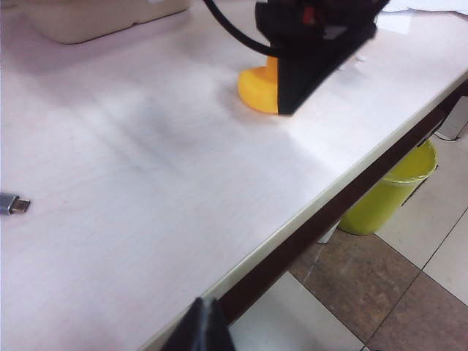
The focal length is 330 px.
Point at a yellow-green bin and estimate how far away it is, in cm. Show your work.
Position in the image: (391, 190)
Edge pixels: (350, 233), (435, 151)
Size in the image = √((435 − 350)² + (233 − 151)²) = 118 px
Real size ≈ 32.9 cm
Depth = focal length × real size ÷ size in the image = 330 × 32.9 ÷ 118 = 92.0 cm
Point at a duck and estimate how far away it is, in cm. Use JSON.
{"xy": [257, 89], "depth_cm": 24.3}
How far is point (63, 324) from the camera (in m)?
0.152
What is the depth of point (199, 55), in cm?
29.7
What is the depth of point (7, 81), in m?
0.258
